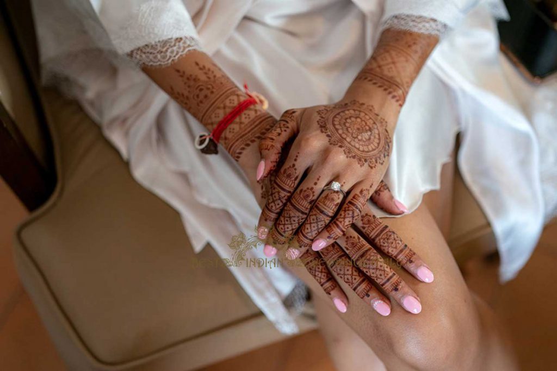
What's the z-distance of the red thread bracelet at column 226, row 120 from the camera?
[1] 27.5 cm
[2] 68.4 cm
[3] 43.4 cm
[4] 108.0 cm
2
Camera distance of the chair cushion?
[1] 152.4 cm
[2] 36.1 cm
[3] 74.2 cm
3
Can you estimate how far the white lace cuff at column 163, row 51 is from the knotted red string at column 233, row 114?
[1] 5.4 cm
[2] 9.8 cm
2
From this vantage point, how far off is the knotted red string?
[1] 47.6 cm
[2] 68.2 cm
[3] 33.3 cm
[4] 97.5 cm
2
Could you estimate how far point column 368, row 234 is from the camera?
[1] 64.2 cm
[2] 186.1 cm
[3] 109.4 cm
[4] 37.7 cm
1
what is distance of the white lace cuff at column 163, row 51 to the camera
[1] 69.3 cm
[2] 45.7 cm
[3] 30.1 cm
1
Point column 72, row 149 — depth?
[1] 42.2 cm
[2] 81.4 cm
2
